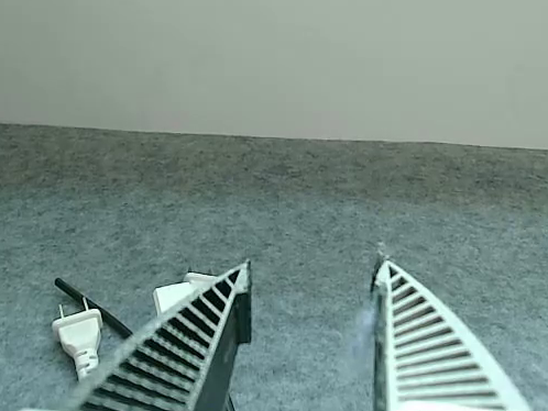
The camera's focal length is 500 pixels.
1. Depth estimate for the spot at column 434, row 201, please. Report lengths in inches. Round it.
15in.
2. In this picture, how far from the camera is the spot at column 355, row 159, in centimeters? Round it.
44cm.
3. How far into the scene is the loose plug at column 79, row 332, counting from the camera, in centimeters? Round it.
25cm.
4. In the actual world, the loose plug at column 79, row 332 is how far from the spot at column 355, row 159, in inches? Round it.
11in.
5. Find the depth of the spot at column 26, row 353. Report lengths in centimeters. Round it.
25cm.
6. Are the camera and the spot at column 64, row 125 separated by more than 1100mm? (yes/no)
No.
